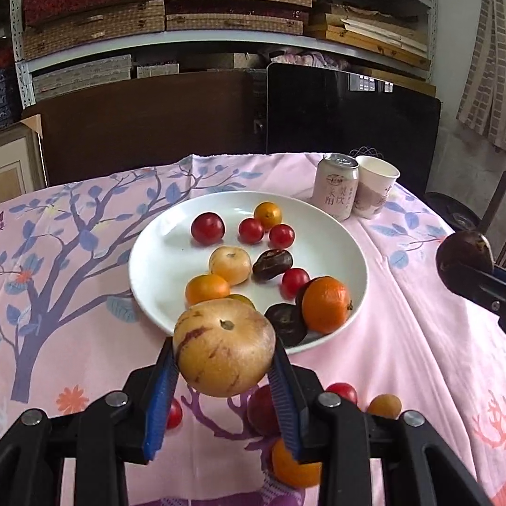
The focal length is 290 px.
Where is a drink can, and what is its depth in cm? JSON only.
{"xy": [336, 181], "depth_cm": 35.7}
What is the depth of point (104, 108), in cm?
85.6
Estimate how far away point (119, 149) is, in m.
0.96
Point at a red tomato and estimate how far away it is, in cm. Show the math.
Position in the image: (206, 229)
Edge pixels: (196, 217), (219, 240)
Size in pixels = sqrt((219 - 196)^2 + (240 - 217)^2) = 33 px
Actual size: about 3.8 cm
Depth = focal length * actual size / size in pixels = 290 * 3.8 / 33 = 33.4 cm
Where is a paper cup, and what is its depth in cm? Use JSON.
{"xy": [378, 176], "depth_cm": 34.9}
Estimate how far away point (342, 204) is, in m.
0.38
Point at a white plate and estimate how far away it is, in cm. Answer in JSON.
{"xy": [165, 256], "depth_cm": 32.9}
